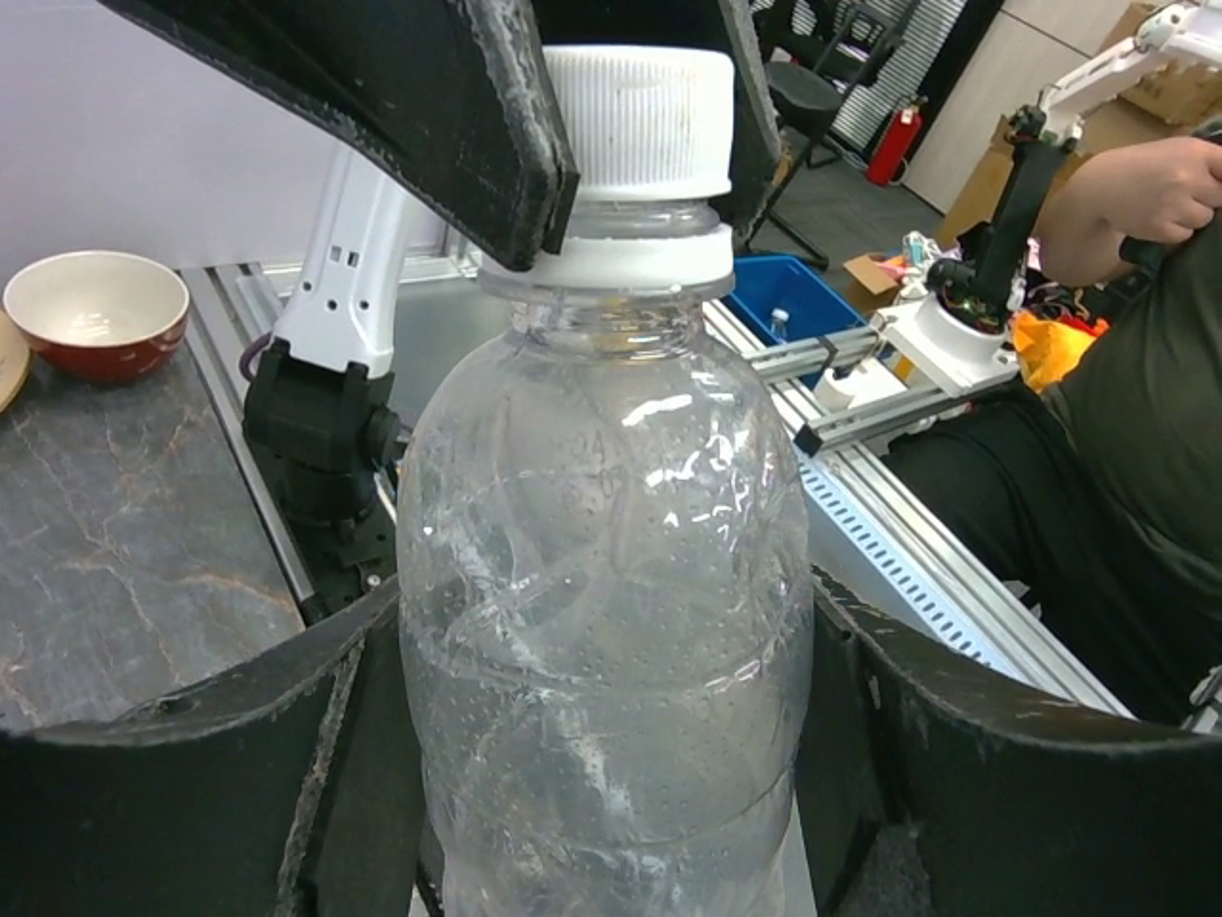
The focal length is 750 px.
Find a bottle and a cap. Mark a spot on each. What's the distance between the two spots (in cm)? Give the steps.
Bottle: pixel (608, 602), depth ≈ 8.5 cm
Cap: pixel (646, 113), depth ≈ 7.4 cm
Offset across the image ≈ 5.1 cm
Depth offset = 8.5 - 7.4 = 1.1 cm
Total distance = √(offset across the image² + depth offset²) = √(5.1² + 1.1²) = 5.2 cm
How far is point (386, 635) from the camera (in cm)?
10.0
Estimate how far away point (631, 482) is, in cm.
8.5
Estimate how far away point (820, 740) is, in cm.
10.8
